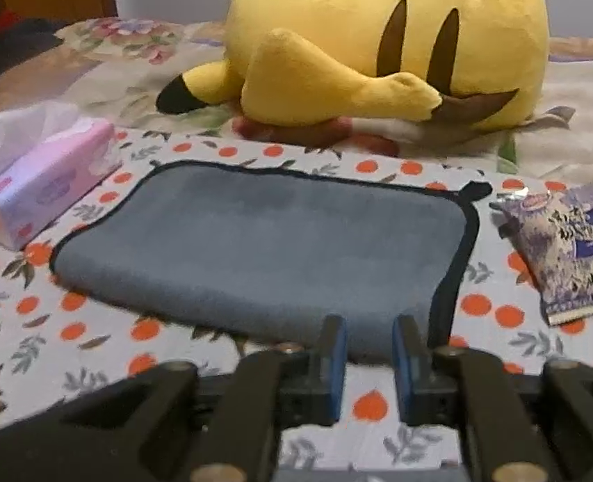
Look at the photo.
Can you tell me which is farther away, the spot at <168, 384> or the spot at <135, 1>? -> spot at <135, 1>
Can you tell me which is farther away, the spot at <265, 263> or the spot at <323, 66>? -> spot at <323, 66>
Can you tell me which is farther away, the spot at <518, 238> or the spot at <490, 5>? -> spot at <490, 5>
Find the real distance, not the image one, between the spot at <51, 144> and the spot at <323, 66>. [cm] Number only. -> 27.8
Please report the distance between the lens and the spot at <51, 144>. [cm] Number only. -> 45.9
